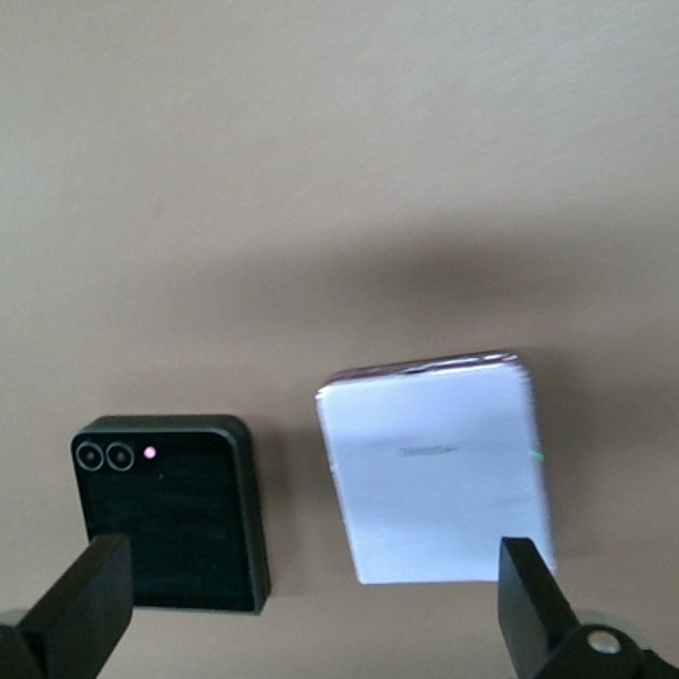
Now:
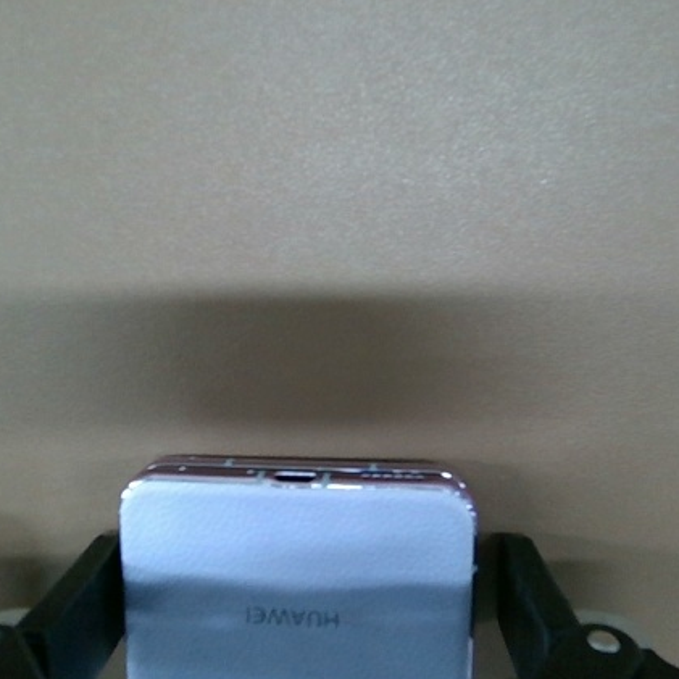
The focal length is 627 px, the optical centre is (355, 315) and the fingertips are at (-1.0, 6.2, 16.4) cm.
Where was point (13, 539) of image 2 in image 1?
[266, 429]
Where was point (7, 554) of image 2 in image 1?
[264, 436]
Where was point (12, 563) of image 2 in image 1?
[268, 442]
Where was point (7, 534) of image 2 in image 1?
[262, 427]
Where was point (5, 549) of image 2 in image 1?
[262, 434]
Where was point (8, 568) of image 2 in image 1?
[266, 445]
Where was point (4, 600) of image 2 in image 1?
[266, 463]
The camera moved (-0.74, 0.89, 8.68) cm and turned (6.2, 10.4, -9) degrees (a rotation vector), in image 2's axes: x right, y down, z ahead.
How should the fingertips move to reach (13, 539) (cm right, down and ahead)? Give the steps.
Match in image 1: (266, 429)
Lens distortion: small
Without the rotation = (266, 429) rotated by (-6.2, -10.4, 9) degrees = (118, 482)
Parallax in x = 118 − 13 = 105 px
Pixels from centre = 118 − 355 = -237 px
Depth = (focal length × move right − pixels from centre × move ahead) / parallax = (627 × (-0.74) − (-237) × 8.68) / 105 = (-463.98 − (-2057.16)) / 105 = 1593.18 / 105 = 15.2 cm
Right of the camera = (x − centre x) × depth / focal length = (13 − 355) × 15.2 / 627 = -8.3 cm
Down from the camera = (y − centre y) × depth / focal length = (539 − 315) × 15.2 / 627 = 5.4 cm
Offset = (right, down, depth) − fingertips = (-8.3, 5.4, 15.2) − (-1.0, 6.2, 16.4) = (-7.3, -0.8, -1.2) cm
Would closing now pinch that exact spot? no
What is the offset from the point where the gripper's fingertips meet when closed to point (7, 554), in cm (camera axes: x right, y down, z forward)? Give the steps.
Match in image 1: (264, 436)
Lens distortion: small
Without the rotation = (264, 436) rotated by (-6.2, -10.4, 9) degrees = (114, 489)
Parallax in x = 114 − 7 = 107 px
Pixels from centre = 114 − 355 = -241 px
Depth = (focal length × move right − pixels from centre × move ahead) / parallax = (627 × (-0.74) − (-241) × 8.68) / 107 = (-463.98 − (-2091.88)) / 107 = 1627.9 / 107 = 15.2 cm
Right of the camera = (x − centre x) × depth / focal length = (7 − 355) × 15.2 / 627 = -8.4 cm
Down from the camera = (y − centre y) × depth / focal length = (554 − 315) × 15.2 / 627 = 5.8 cm
Offset = (right, down, depth) − fingertips = (-8.4, 5.8, 15.2) − (-1.0, 6.2, 16.4) = (-7.4, -0.4, -1.2) cm
Would closing now pinch that exact spot? no
